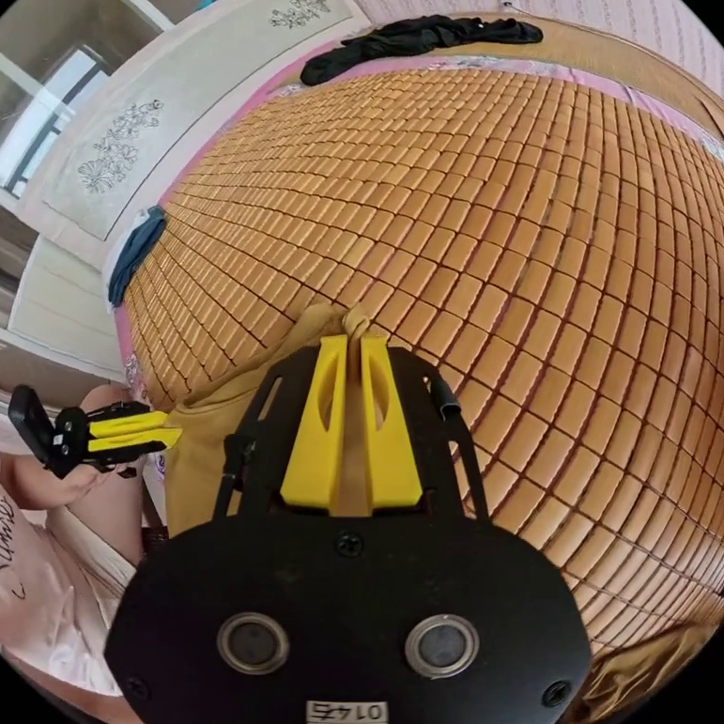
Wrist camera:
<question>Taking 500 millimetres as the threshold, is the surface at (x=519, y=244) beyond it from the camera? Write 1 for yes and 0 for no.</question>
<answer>0</answer>
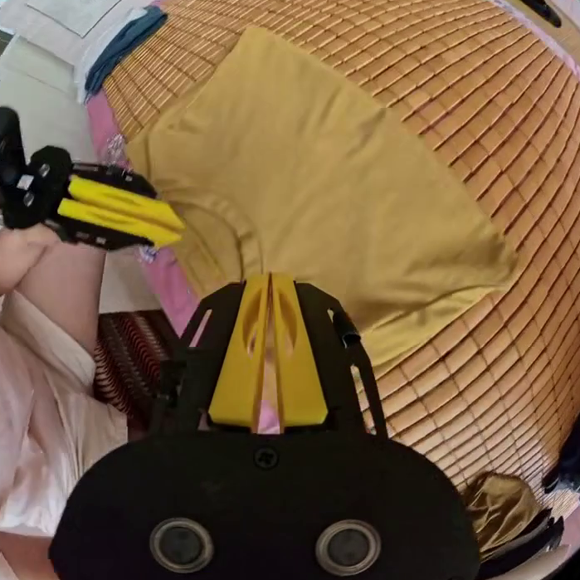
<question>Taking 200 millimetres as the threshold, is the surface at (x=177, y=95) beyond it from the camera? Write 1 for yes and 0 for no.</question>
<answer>1</answer>
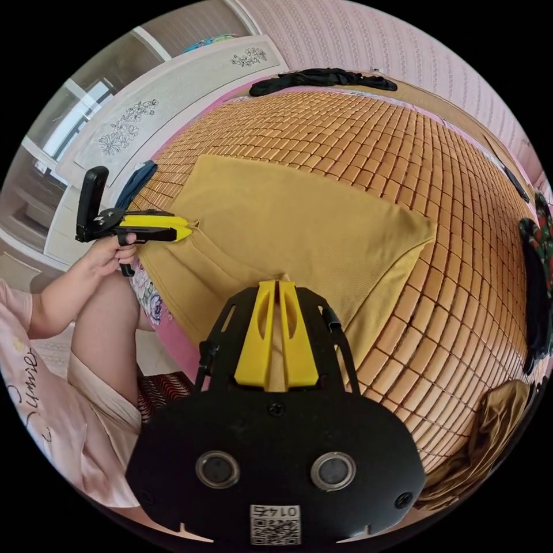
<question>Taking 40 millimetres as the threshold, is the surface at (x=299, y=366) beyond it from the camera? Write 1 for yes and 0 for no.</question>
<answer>1</answer>
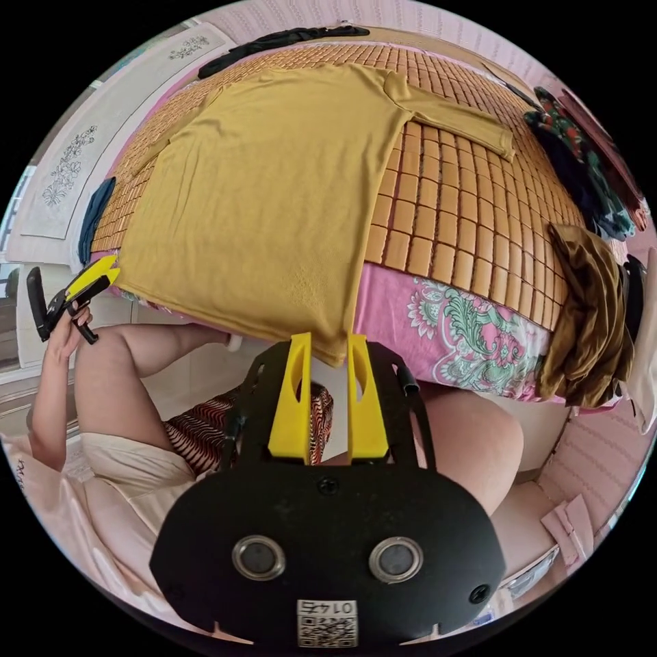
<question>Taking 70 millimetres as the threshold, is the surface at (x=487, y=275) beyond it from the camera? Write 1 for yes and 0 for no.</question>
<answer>1</answer>
